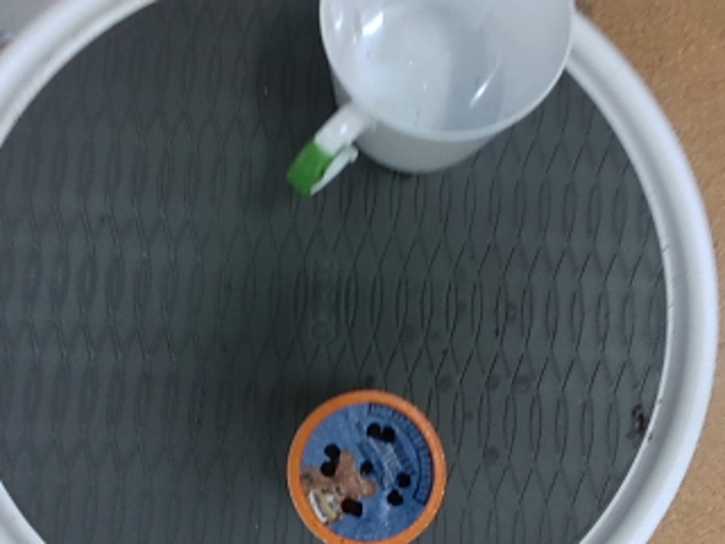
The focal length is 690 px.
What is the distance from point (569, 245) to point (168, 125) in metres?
0.164

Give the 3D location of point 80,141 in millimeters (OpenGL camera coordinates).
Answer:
(-112, 50, -268)

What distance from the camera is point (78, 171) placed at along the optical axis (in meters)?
0.267

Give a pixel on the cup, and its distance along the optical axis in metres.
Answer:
[442,80], 0.267 metres

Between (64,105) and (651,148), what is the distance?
0.228 meters

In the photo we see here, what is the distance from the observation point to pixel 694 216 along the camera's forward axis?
270mm

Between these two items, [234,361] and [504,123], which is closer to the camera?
[504,123]

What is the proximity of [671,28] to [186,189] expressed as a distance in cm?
36.8

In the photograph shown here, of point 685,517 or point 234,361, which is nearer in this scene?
point 234,361

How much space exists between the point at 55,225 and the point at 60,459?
87 millimetres

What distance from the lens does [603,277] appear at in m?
0.275

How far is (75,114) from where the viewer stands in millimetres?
268

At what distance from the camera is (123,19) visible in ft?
0.891

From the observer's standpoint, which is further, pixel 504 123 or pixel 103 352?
pixel 103 352

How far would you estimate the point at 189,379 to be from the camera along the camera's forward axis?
0.862 feet

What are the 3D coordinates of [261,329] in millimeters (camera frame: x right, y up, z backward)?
(-43, -22, -266)

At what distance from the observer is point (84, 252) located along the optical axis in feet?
0.867

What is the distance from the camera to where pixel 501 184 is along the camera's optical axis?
0.276 metres
